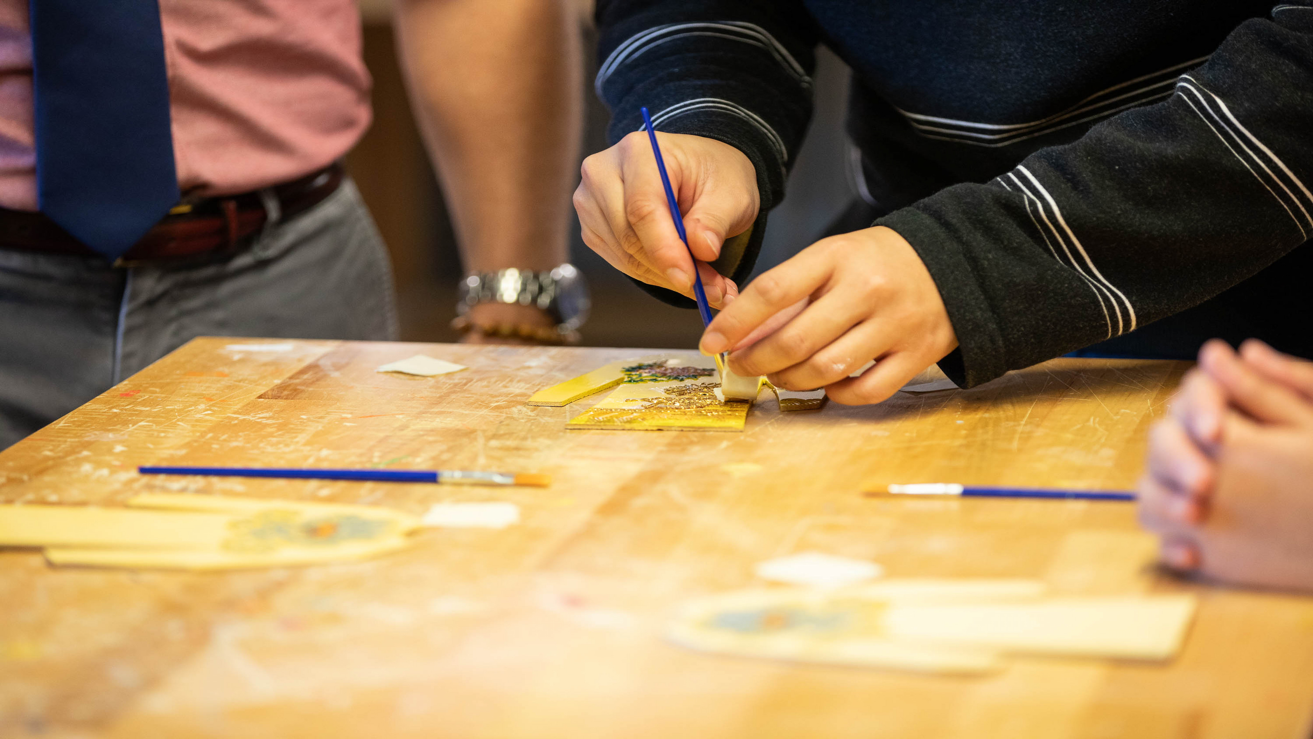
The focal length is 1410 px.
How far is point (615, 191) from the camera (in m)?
0.663
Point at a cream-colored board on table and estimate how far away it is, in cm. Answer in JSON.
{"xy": [931, 623], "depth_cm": 44.1}
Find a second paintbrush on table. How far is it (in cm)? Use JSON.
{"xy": [365, 473], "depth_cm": 56.4}
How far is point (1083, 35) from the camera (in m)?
0.678
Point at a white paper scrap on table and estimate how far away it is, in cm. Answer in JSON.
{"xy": [818, 570], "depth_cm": 47.7}
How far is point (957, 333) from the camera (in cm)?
59.4
